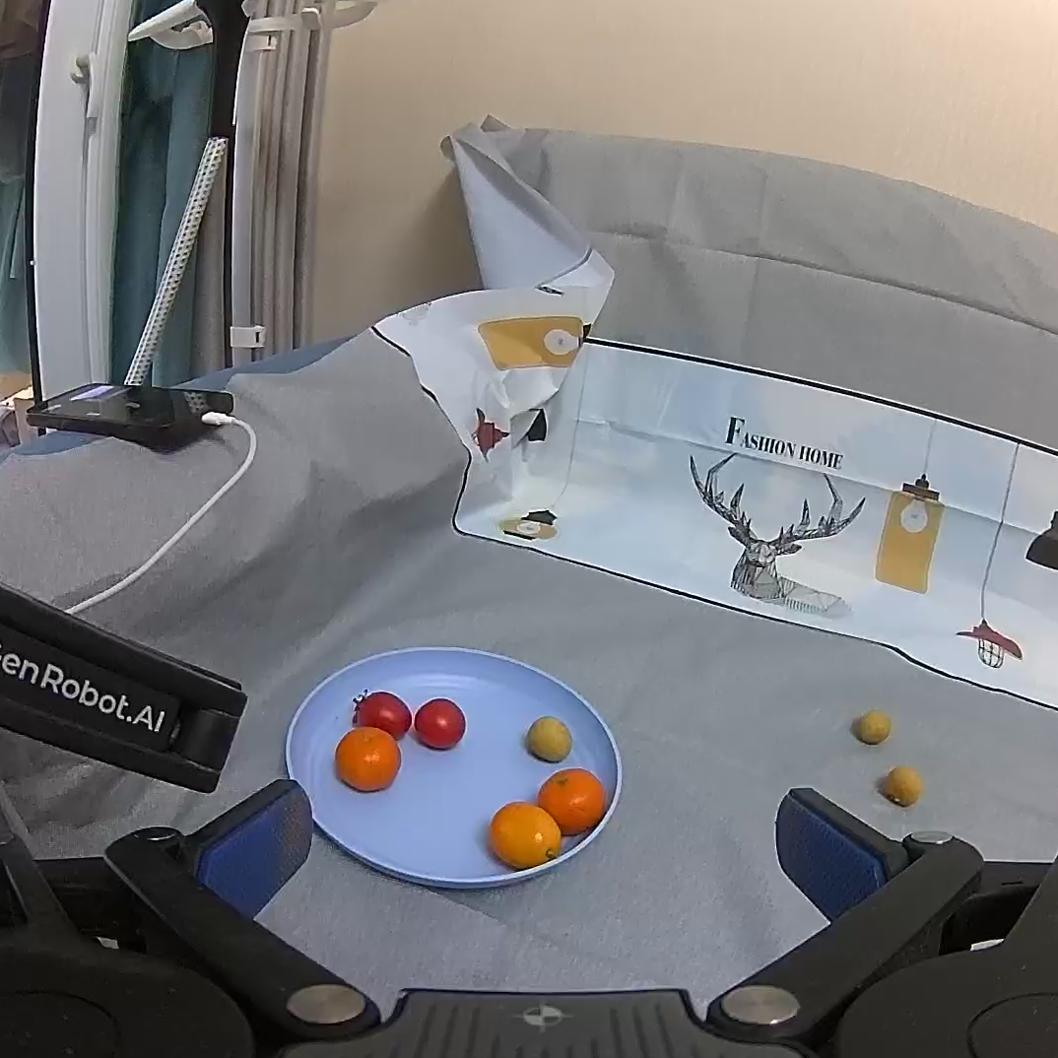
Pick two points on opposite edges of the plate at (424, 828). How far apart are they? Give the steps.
Real size ≈ 19.7 cm
Edges: (288, 768), (621, 768)
Size in pixels = 621 - 288 = 333 px
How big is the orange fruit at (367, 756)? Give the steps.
Real size ≈ 3.7 cm
Edges: (367, 727), (367, 791)
Size in pixels = 791 - 727 = 64 px
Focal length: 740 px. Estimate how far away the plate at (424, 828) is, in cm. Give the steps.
Depth = focal length × real size / size in pixels = 740 × 19.7 / 333 = 43.8 cm
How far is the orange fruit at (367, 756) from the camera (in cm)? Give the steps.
Depth = focal length × real size / size in pixels = 740 × 3.7 / 64 = 42.8 cm
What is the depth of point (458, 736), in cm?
45.1
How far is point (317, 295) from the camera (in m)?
1.100
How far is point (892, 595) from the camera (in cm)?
69.9
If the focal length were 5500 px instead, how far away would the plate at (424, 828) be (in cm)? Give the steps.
Depth = focal length × real size / size in pixels = 5500 × 19.7 / 333 = 325.4 cm
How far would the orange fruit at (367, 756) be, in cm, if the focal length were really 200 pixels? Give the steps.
Depth = focal length × real size / size in pixels = 200 × 3.7 / 64 = 11.6 cm
